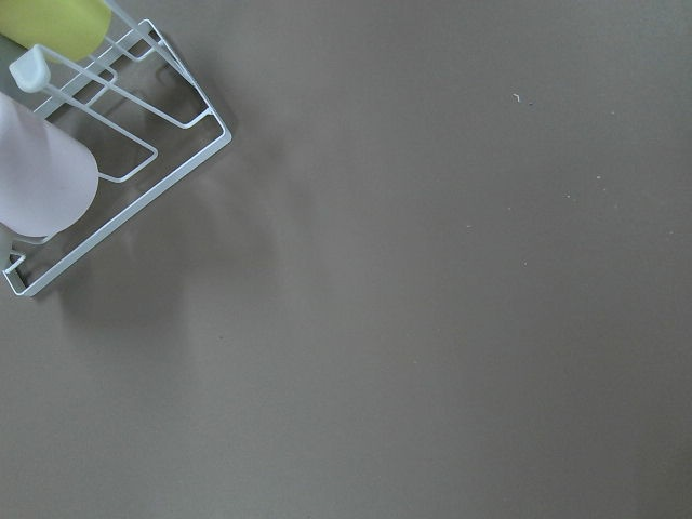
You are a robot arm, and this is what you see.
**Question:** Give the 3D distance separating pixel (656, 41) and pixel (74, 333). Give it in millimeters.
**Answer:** 518 millimeters.

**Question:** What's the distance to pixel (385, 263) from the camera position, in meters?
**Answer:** 0.390 meters.

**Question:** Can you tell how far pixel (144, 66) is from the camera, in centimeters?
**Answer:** 43.9 centimeters.

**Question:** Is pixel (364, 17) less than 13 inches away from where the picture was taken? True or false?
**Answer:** False.

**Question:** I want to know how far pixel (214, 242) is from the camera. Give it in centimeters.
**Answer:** 41.6 centimeters.

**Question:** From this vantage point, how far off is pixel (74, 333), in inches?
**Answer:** 16.9 inches.

